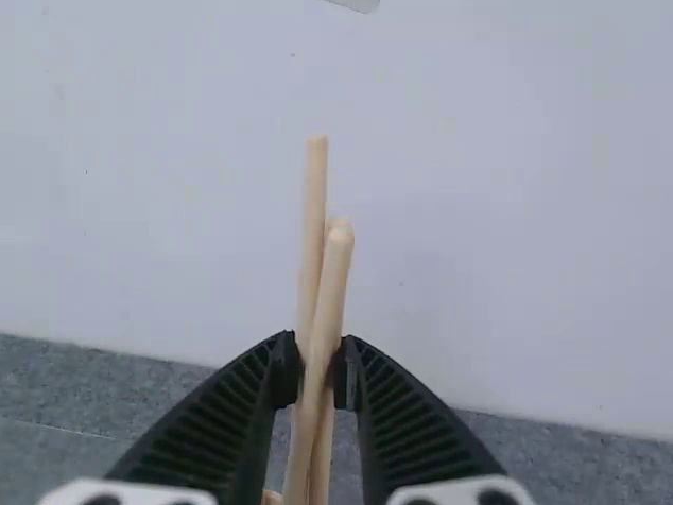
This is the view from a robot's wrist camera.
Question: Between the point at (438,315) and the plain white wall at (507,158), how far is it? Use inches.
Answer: 6.1 inches

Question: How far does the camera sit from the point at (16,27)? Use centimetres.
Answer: 32.6 centimetres

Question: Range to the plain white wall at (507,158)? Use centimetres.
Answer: 36.0 centimetres

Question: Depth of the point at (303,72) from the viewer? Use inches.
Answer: 13.2 inches

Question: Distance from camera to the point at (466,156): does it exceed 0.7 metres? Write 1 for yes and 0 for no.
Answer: 0

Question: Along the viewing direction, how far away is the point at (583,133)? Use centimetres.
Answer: 34.7 centimetres

